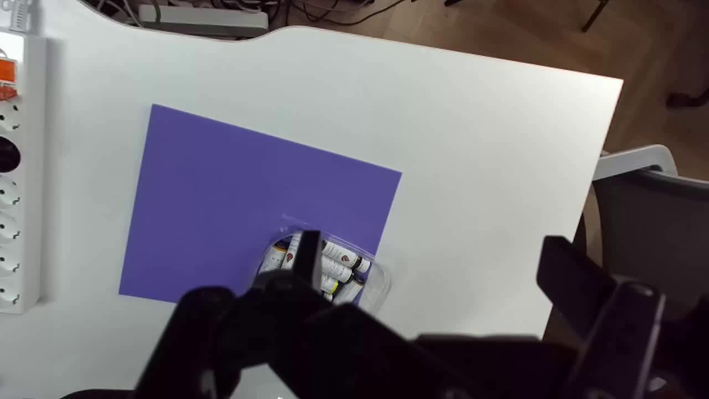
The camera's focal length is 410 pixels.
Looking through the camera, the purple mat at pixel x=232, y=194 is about 53 centimetres away.
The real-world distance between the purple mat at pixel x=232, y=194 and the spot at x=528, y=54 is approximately 148 centimetres.
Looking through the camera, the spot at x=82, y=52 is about 44 centimetres away.
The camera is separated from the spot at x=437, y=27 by 150 centimetres.
